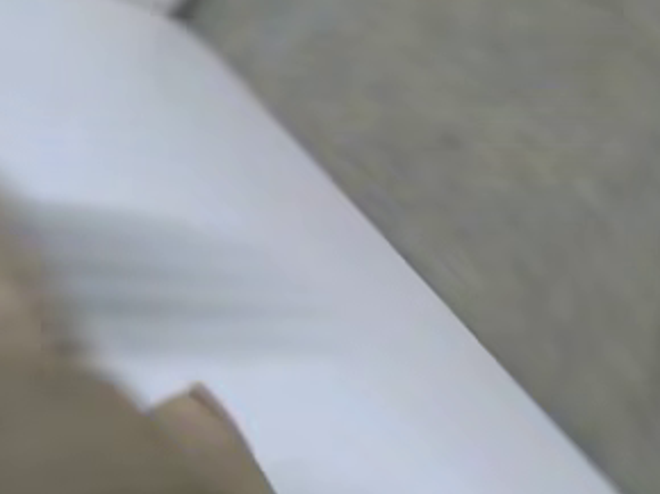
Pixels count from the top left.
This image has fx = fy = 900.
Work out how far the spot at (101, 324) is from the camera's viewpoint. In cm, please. It's 41.5 cm away.
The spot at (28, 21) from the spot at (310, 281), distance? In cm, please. It's about 30.5 cm.
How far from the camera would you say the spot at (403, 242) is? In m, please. About 0.763 m.
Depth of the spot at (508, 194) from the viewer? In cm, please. Approximately 71.0 cm.
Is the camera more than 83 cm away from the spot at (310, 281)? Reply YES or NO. NO
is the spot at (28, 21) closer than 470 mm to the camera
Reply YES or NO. NO
